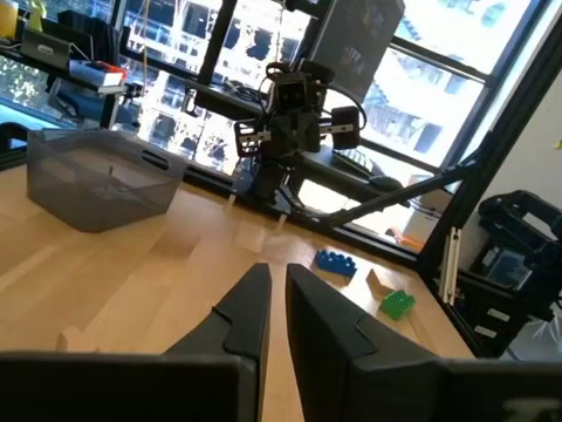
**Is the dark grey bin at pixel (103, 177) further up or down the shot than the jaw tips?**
Up.

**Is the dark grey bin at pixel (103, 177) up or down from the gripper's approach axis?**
Down.

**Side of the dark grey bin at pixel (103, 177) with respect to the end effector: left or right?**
Left.

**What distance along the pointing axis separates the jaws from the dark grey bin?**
~13.7 in.

